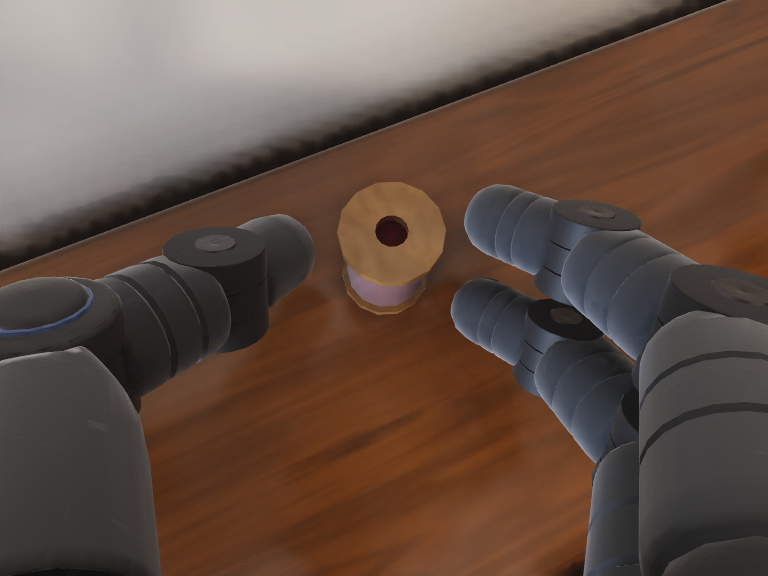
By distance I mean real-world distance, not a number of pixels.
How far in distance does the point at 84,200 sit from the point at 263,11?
0.346ft

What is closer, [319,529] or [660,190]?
[319,529]

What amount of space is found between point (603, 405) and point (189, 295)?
0.309ft

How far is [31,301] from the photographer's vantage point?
0.282 ft

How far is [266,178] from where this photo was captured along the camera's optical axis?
0.653 feet

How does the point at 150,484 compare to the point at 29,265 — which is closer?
the point at 150,484

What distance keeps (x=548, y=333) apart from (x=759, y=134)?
162mm

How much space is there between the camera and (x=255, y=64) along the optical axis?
16.9 centimetres

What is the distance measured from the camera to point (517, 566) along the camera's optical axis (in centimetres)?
16.7

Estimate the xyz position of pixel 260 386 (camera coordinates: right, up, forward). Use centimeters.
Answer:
(-4.4, -3.5, 17.8)

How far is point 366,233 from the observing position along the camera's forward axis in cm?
14.7

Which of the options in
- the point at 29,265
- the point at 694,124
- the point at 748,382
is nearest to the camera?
the point at 748,382

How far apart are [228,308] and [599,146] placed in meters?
0.169

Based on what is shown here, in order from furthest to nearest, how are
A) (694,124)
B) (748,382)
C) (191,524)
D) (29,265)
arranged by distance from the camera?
(694,124), (29,265), (191,524), (748,382)

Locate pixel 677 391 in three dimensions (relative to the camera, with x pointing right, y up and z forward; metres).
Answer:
(0.041, -0.014, 0.069)

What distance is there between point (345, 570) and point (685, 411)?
0.136 m

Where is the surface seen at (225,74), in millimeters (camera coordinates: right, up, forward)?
(-53, 71, 167)

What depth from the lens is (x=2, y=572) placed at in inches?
1.94

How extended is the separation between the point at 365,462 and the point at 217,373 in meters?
0.061

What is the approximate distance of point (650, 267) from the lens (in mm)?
100

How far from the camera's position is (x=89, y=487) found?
0.061 meters

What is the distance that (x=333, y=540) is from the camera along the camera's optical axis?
167mm

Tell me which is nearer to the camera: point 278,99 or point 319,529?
point 319,529
